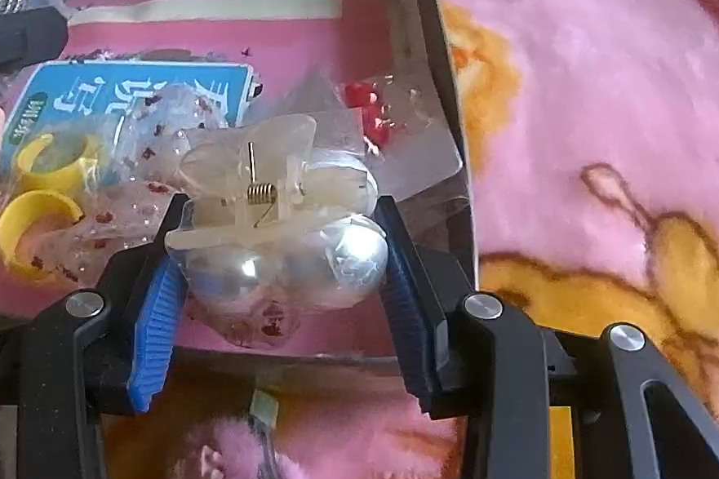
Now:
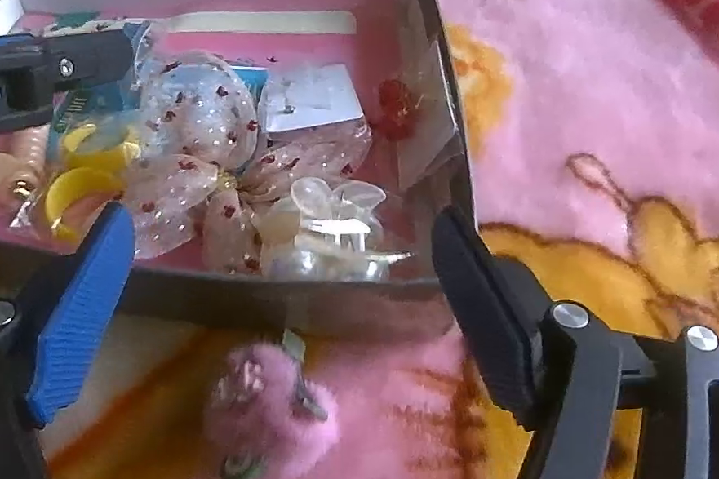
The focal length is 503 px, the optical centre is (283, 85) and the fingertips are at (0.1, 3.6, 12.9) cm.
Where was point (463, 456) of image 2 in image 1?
out of view
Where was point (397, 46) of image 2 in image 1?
[388, 33]
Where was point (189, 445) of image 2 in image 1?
out of view
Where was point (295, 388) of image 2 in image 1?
[261, 472]
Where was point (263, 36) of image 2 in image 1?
[239, 24]
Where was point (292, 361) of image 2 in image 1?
[260, 435]
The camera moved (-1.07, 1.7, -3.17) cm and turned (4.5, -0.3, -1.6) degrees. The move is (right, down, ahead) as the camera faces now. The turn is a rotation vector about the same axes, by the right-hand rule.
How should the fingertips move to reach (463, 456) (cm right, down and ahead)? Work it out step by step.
Same point in image 1: out of view, so can't triangulate
Estimated depth ≈ 11.2 cm
Right of the camera ≈ 5.4 cm
Down from the camera ≈ 11.1 cm
Offset = (right, down, depth) - fingertips = (5.4, 11.1, 11.2) - (0.1, 3.6, 12.9) = (5.3, 7.5, -1.7) cm
If I closed now, would that point be between the fingertips? no
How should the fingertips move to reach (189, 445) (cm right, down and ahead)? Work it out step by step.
Same point in image 1: out of view, so can't triangulate
Estimated depth ≈ 12.5 cm
Right of the camera ≈ -2.9 cm
Down from the camera ≈ 11.3 cm
Offset = (right, down, depth) - fingertips = (-2.9, 11.3, 12.5) - (0.1, 3.6, 12.9) = (-3.0, 7.7, -0.4) cm
If I closed now, would that point be between the fingertips? no
